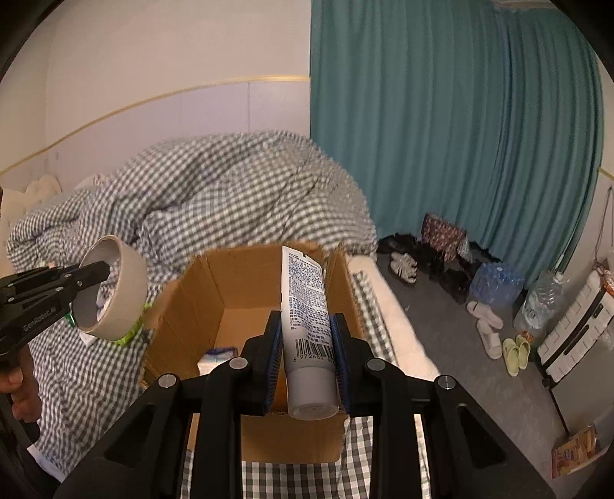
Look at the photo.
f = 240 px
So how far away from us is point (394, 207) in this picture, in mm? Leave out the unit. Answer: 1626
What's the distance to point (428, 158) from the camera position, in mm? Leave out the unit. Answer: 1412
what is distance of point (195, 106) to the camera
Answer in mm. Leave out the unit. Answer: 1014
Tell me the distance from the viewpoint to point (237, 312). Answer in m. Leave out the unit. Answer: 0.470
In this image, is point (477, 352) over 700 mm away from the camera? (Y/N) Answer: Y
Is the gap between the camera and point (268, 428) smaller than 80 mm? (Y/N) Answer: N
